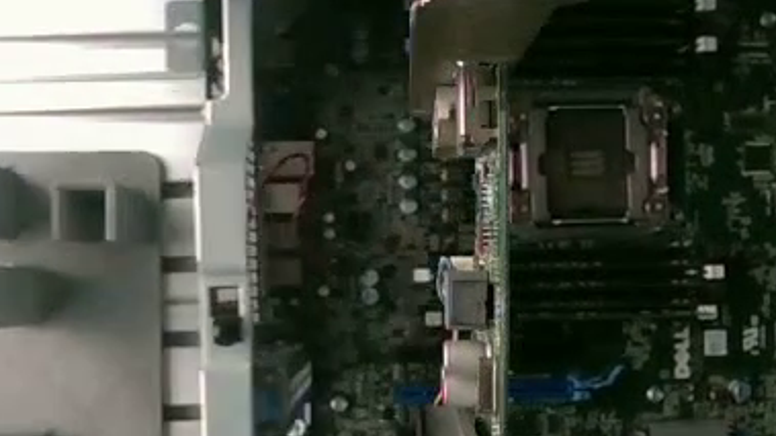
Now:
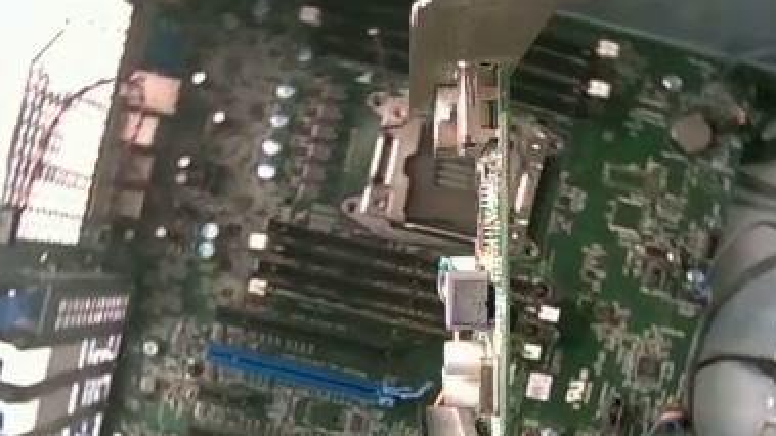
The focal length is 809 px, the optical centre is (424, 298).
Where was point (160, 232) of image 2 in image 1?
[323, 291]
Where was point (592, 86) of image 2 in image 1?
[700, 43]
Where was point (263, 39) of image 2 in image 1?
[369, 80]
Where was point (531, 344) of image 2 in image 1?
[703, 305]
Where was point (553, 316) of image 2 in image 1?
[719, 272]
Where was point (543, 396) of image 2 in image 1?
[722, 350]
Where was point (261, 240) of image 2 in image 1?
[424, 273]
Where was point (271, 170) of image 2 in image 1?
[413, 204]
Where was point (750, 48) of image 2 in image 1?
out of view
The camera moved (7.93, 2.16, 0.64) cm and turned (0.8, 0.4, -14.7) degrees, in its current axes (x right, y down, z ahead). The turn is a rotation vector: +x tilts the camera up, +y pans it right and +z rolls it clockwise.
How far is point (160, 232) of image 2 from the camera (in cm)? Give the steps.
In image 1: (323, 291)
Lens distortion: small
Without the rotation = (323, 291) rotated by (-0.8, -0.4, 14.7) degrees = (321, 276)
Parallax in x = 321 − 160 = 161 px
Pixels from centre = 321 − 424 = -103 px
Depth = (focal length × move right − pixels from centre × move ahead) / parallax = (809 × 7.93 − (-103) × 0.64) / 161 = (6415.37 − (-65.92)) / 161 = 6481.29 / 161 = 40.3 cm
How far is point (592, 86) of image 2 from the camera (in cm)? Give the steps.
In image 1: (700, 43)
Lens distortion: small
Without the rotation = (700, 43) rotated by (-0.8, -0.4, 14.7) degrees = (747, 133)
Parallax in x = 747 − 592 = 155 px
Pixels from centre = 747 − 424 = 323 px
Depth = (focal length × move right − pixels from centre × move ahead) / parallax = (809 × 7.93 − 323 × 0.64) / 155 = (6415.37 − 206.72) / 155 = 6208.65 / 155 = 40.1 cm
